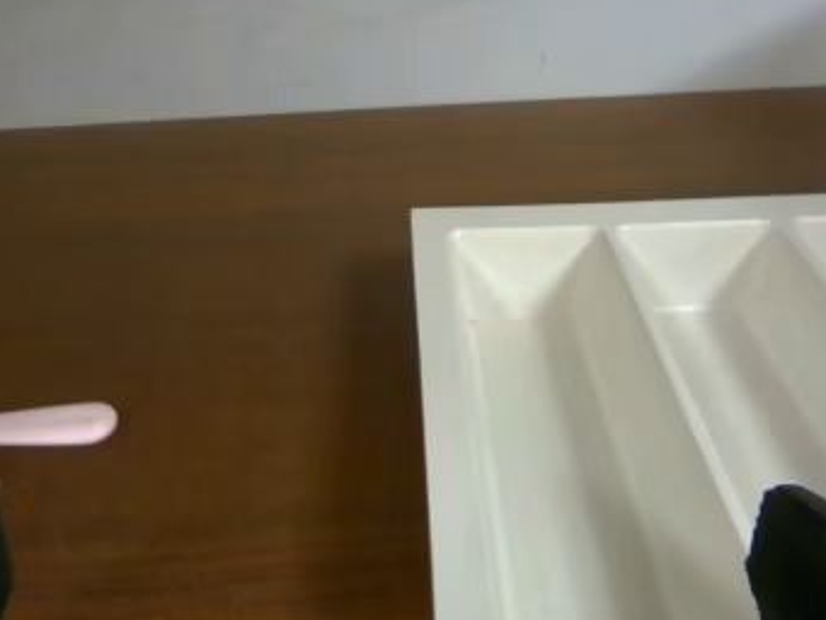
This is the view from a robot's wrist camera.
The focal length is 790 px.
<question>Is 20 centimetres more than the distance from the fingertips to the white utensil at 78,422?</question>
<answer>no</answer>
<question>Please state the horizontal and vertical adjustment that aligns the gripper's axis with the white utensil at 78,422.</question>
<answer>13.3 centimetres left and 14.3 centimetres down</answer>
